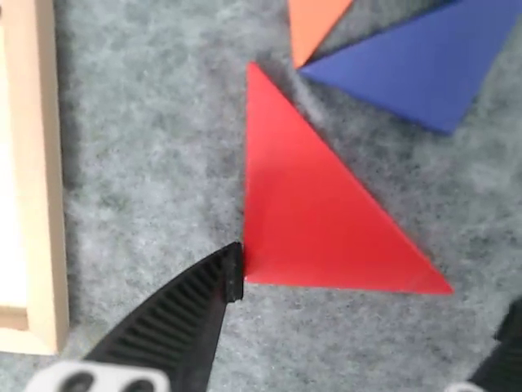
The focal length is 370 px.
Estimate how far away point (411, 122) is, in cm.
11.2
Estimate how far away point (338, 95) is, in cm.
11.2
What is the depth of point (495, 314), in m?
0.132
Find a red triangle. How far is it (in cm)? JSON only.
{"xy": [318, 221], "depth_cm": 11.3}
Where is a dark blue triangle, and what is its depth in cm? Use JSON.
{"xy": [416, 61], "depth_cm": 10.2}
